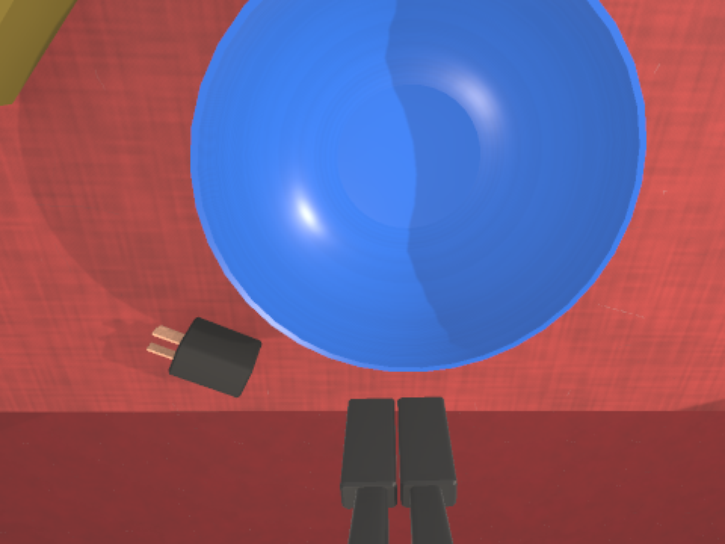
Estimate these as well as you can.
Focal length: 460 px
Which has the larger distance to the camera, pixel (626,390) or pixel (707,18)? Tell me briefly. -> It's pixel (626,390).
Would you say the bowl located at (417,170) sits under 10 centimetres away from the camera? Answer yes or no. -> No.
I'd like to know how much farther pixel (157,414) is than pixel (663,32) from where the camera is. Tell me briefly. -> Just about 101.1 centimetres.
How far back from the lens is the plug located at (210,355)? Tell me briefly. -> The depth is 28.4 centimetres.
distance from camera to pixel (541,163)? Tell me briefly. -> 24.2 centimetres, roughly.
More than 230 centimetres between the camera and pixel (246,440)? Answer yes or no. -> No.
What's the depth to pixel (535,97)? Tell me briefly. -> It's about 22.6 centimetres away.
